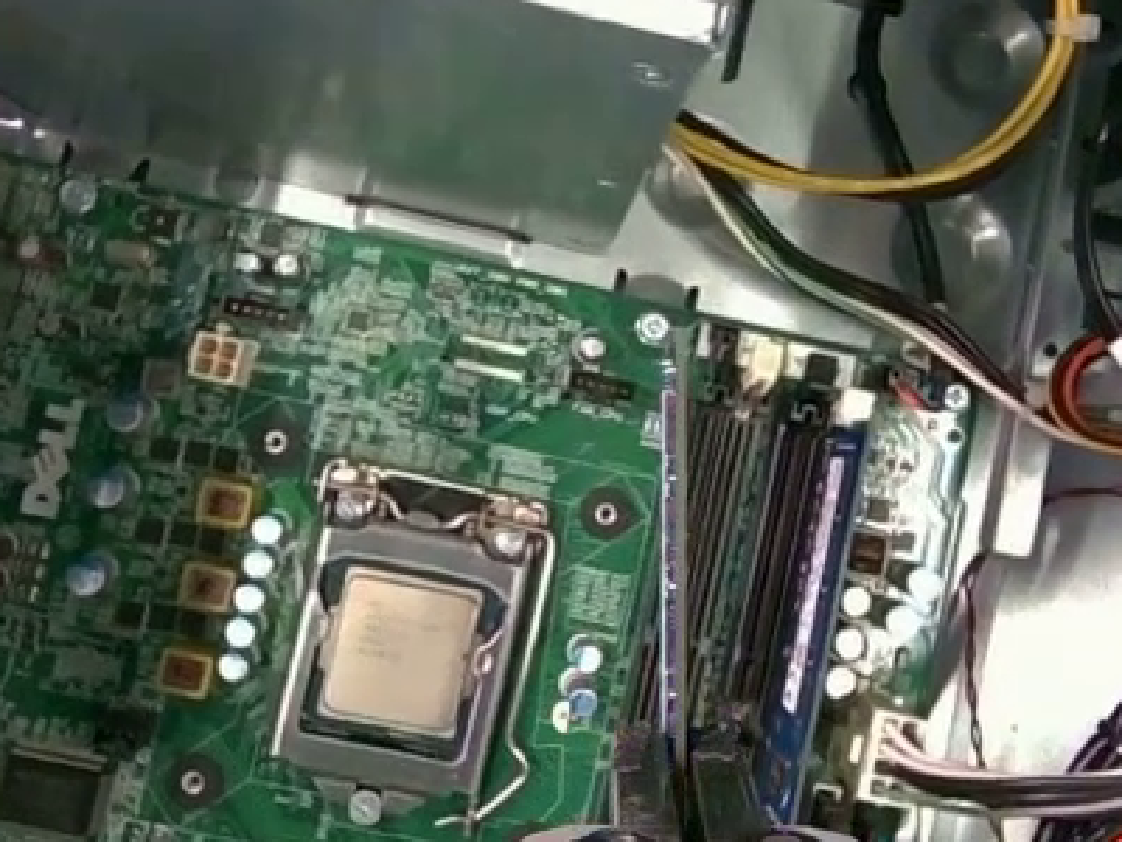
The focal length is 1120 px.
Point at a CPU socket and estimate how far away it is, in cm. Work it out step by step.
Location: (424, 602)
Opposite edges: (382, 793), (445, 482)
Size in pixels = √((445 - 382)² + (793 - 482)²) = 317 px
Real size ≈ 6.7 cm
Distance = focal length · real size / size in pixels = 1120 · 6.7 / 317 = 23.7 cm
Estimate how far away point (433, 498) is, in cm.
24.6
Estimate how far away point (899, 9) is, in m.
0.275
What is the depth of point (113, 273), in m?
0.246
